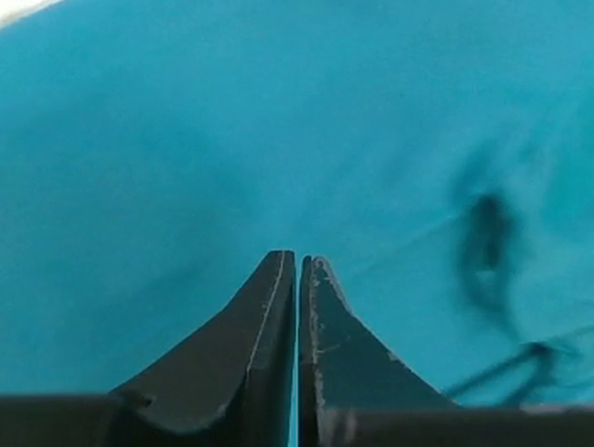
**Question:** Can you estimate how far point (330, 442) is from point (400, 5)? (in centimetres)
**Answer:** 17.1cm

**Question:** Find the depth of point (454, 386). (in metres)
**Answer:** 0.219m

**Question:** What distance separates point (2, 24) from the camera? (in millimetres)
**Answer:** 167mm

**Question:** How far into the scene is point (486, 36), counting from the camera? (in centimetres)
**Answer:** 19.3cm

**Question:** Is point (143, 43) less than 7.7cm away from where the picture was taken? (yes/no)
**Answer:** no

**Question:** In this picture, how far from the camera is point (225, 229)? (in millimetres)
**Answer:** 187mm

